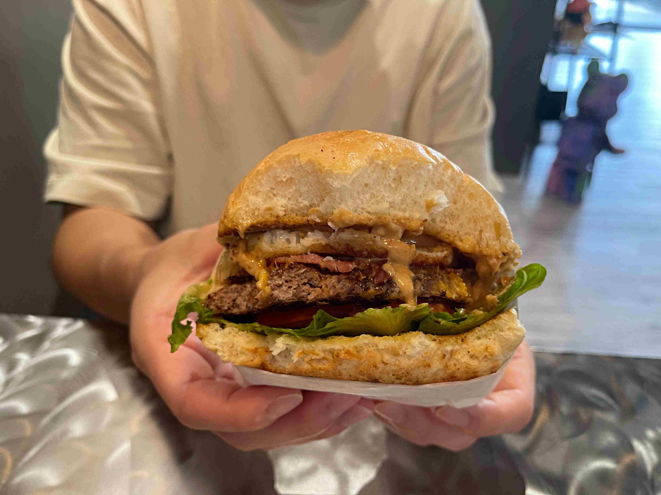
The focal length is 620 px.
I need the length of the toasted bun @ (373, 354). Use inches. Answer: 4.1 in
What is the distance between the camera and the burger @ (361, 268) in inches? Answer: 8.9 in
how long is the beef patty @ (335, 288) actually, not in the image
Use inches. Answer: 3.8 in
